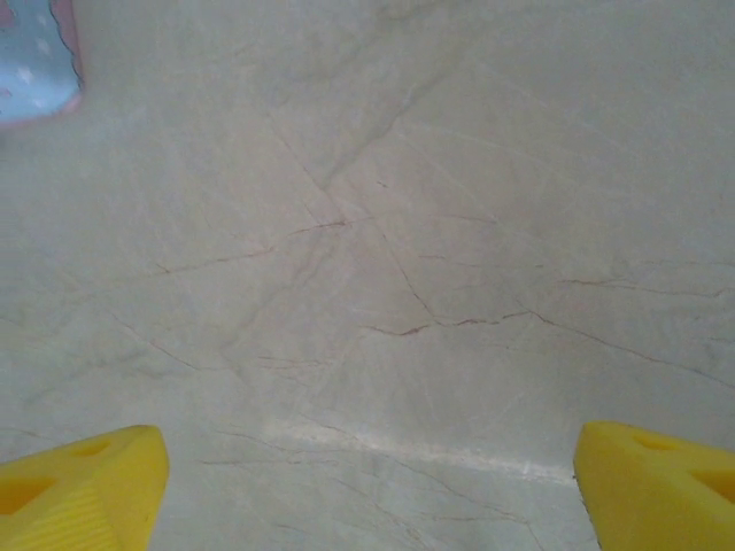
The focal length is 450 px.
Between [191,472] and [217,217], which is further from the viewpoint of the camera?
[191,472]

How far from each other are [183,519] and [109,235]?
15.5cm

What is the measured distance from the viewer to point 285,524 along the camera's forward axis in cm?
21.8

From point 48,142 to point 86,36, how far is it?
0.194 feet

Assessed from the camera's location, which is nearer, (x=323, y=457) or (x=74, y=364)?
(x=323, y=457)

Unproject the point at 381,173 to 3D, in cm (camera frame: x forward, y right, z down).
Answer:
(18.3, 0.8, -4.2)

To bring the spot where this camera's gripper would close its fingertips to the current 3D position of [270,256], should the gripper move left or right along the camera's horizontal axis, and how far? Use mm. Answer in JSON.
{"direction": "left", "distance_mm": 43}

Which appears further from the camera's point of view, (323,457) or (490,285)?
(323,457)

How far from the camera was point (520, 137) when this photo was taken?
165mm

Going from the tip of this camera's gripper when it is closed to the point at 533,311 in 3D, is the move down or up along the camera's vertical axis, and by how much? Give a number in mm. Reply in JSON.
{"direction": "up", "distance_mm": 22}

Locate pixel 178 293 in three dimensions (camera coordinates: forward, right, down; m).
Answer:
(0.222, -0.091, 0.008)

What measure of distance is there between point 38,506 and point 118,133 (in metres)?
0.205

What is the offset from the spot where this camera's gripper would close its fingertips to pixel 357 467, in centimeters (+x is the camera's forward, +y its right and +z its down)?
(10.9, -0.3, 5.1)

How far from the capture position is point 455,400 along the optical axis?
18.4 centimetres

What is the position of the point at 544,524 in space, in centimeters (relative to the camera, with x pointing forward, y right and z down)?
(17.8, 7.3, 9.9)

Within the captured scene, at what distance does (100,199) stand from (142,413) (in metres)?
0.115

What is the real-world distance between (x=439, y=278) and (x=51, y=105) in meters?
0.207

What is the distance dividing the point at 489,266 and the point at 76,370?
231 millimetres

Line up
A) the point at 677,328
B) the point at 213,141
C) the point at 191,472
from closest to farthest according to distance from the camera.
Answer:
1. the point at 677,328
2. the point at 213,141
3. the point at 191,472

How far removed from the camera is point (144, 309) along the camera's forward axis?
0.231m

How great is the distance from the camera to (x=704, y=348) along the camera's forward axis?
0.154 metres

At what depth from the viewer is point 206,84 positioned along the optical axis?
203mm

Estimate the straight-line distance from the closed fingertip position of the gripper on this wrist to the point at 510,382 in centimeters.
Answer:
10.1

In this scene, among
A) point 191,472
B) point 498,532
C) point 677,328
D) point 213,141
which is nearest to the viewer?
point 677,328

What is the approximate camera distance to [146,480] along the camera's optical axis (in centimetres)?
8.6

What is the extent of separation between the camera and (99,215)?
23.3 cm

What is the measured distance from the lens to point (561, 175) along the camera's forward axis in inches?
6.37
